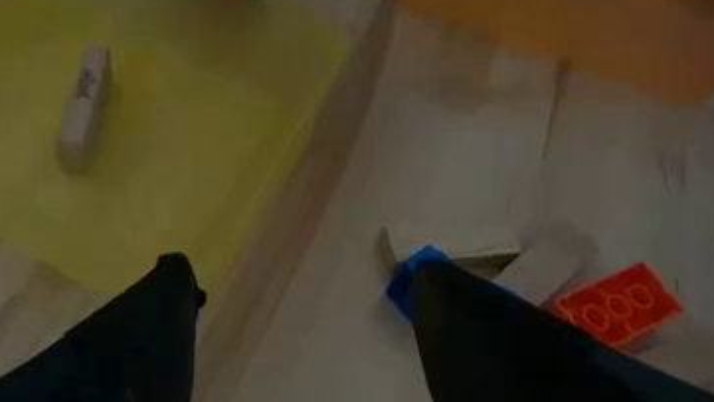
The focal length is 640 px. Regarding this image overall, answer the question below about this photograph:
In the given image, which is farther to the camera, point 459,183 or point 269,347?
point 459,183

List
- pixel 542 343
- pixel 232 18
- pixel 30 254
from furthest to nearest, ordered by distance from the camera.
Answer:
pixel 232 18
pixel 30 254
pixel 542 343

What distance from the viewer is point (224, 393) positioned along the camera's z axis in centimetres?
29.1

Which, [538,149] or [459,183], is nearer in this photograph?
[459,183]

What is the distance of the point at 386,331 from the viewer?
331 millimetres

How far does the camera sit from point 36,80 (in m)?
0.362

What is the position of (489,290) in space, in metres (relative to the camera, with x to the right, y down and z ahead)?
(0.018, 0.013, 0.096)

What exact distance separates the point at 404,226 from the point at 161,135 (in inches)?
5.86

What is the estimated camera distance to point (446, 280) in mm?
100

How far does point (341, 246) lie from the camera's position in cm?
35.4

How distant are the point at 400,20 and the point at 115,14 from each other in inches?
8.12

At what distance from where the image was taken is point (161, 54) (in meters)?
0.400

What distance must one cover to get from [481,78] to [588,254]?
150 millimetres

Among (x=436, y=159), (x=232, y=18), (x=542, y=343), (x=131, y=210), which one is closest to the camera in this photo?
(x=542, y=343)

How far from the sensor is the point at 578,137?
0.452 meters

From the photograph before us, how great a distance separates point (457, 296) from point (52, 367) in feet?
0.180

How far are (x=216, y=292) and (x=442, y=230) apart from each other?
0.414ft

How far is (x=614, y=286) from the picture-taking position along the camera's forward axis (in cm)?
35.7

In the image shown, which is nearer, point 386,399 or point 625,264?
point 386,399

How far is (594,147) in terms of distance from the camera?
45.0cm

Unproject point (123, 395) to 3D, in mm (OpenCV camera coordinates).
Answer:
(-23, 19, 61)

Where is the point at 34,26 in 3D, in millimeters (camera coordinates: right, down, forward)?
(-208, -113, 385)

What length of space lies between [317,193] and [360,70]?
0.366 feet
